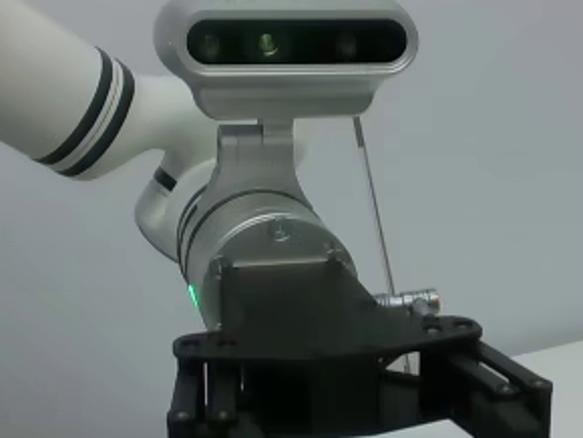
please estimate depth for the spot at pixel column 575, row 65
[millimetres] about 831 millimeters
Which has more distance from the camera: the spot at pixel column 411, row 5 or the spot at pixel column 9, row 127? the spot at pixel column 411, row 5
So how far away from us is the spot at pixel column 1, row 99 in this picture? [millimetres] about 527 millimeters
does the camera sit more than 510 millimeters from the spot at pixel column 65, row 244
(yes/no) yes
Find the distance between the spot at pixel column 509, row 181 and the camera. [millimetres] about 839 millimeters
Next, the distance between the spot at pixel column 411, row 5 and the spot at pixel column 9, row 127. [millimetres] about 358 millimeters
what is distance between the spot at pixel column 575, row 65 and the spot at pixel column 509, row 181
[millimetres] about 92 millimeters
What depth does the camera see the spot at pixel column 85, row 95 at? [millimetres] about 546 millimeters
